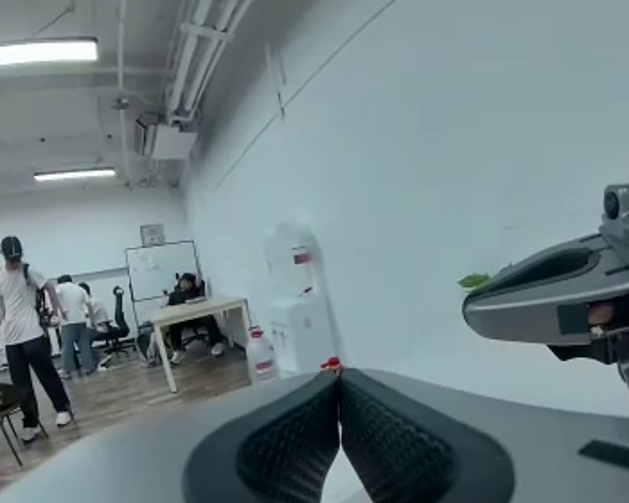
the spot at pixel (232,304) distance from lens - 2654 millimetres
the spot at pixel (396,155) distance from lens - 1082 millimetres
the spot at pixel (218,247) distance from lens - 3241 millimetres
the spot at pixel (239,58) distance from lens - 2197 millimetres
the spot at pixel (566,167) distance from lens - 587 millimetres
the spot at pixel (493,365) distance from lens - 834 millimetres
